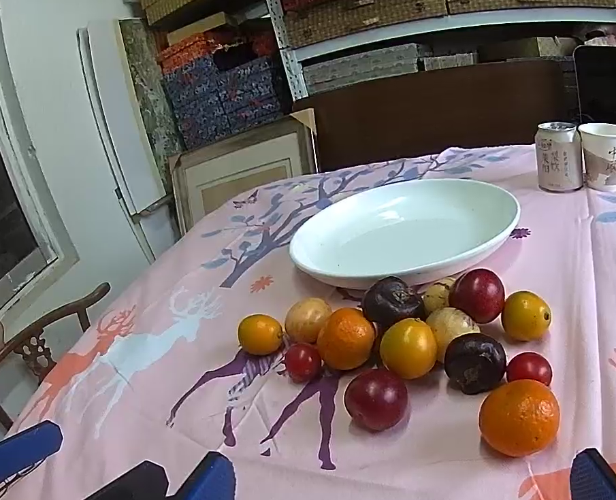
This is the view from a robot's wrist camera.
lens-to-shelves at (x=538, y=20) distance (cm)	101.8
more remote of the surface at (x=483, y=162) and the surface at (x=369, y=162)	surface at (x=369, y=162)
the surface at (x=230, y=28) camera depth (cm)	169.3
depth of the surface at (x=105, y=77) (cm)	142.6
depth to the surface at (x=568, y=311) (cm)	28.2
